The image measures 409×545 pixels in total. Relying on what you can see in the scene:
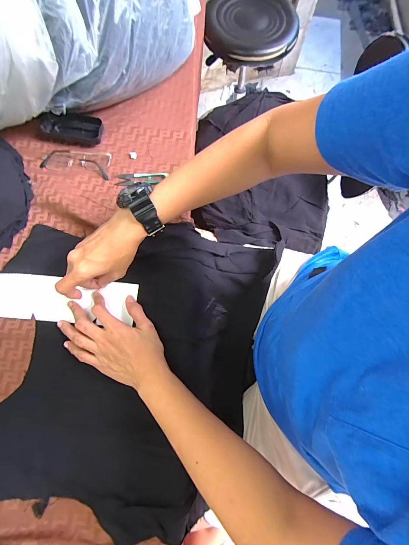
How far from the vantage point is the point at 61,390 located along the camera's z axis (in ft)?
1.243

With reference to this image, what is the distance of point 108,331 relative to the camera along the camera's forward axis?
14.57 inches

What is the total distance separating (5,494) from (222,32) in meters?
1.202

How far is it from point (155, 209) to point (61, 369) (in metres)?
0.286

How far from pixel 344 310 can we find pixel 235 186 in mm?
200

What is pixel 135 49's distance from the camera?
42.8cm

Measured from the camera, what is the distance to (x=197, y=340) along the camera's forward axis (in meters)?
0.428

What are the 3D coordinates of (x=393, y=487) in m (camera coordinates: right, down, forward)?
(0.138, 0.157, 0.186)

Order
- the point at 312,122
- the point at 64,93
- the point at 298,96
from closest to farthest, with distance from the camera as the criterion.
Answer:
the point at 312,122 → the point at 64,93 → the point at 298,96

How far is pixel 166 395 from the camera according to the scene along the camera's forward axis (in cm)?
32.0

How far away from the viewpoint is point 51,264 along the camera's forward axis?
1.399ft

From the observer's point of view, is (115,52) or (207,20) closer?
(115,52)

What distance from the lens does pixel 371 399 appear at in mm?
229

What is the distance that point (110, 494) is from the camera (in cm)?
32.3

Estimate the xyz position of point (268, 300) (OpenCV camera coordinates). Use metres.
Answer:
(0.127, 0.055, 0.507)

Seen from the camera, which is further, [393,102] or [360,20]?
[360,20]

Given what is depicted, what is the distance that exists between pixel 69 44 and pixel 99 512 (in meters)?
0.610

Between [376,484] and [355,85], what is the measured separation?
31.8 centimetres

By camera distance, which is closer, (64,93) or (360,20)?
(64,93)

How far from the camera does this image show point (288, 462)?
42.0cm

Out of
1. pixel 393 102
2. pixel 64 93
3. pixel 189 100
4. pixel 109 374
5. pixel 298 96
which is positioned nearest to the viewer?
pixel 393 102

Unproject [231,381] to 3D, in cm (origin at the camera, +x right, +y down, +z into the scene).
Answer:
(5.6, 22.7, 53.3)

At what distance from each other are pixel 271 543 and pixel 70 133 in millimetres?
668
